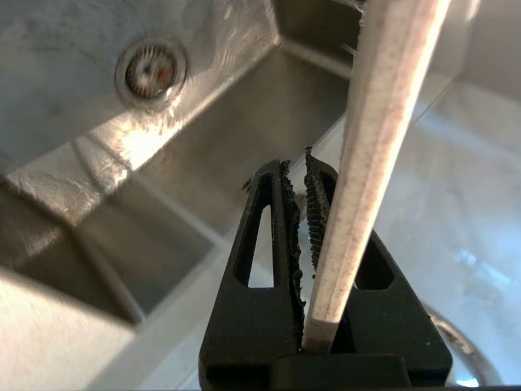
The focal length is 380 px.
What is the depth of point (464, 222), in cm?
60.4
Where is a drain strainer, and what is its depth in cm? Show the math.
Position in the image: (151, 65)
Endpoints: (149, 107), (152, 36)
Span in pixels = √((152 - 149)² + (107 - 36)²) = 71 px
Actual span ≈ 10.3 cm
Depth = focal length × actual span / span in pixels = 380 × 10.3 / 71 = 55.1 cm
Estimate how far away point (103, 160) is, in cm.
56.2
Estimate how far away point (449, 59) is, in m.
0.730
